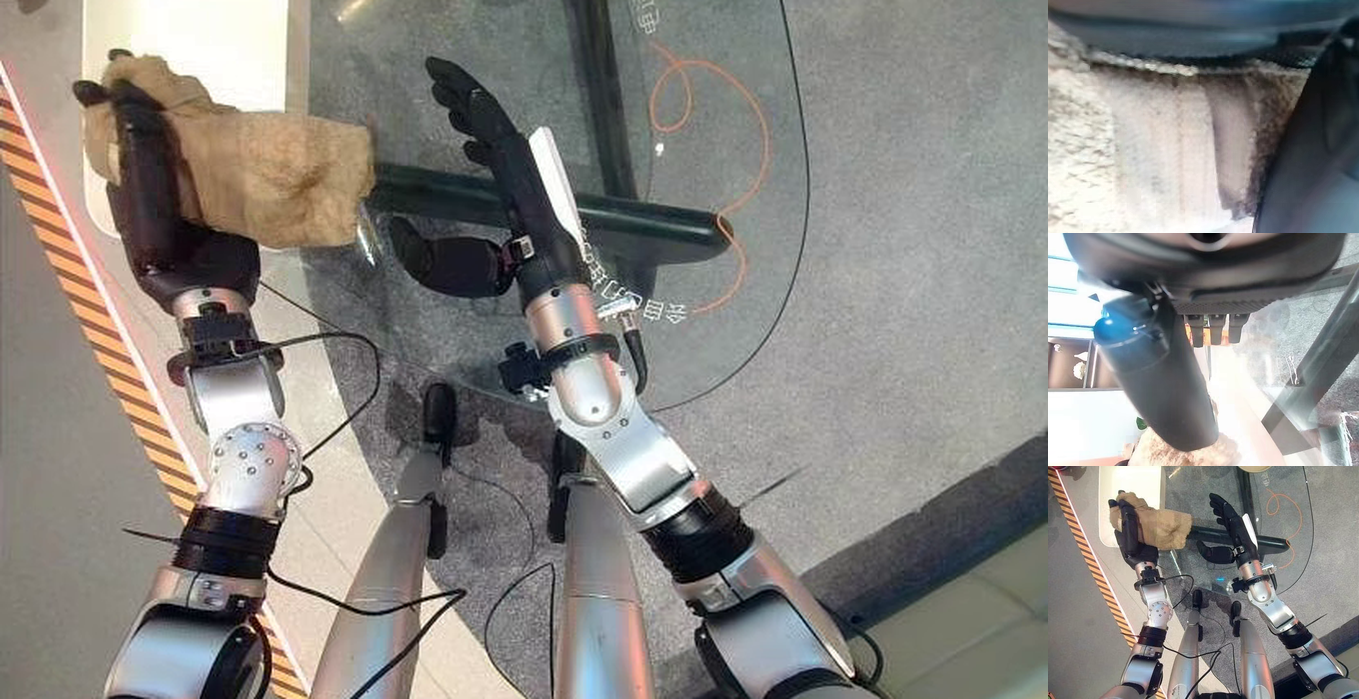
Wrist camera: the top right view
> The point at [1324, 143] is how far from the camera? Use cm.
The point at [1324, 143] sits about 6 cm away.
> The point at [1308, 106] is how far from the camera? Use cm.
The point at [1308, 106] sits about 7 cm away.
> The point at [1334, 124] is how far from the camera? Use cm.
The point at [1334, 124] sits about 6 cm away.
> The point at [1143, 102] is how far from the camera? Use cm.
The point at [1143, 102] sits about 8 cm away.
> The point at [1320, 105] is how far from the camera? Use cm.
The point at [1320, 105] sits about 6 cm away.
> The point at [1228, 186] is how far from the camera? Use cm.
The point at [1228, 186] sits about 9 cm away.
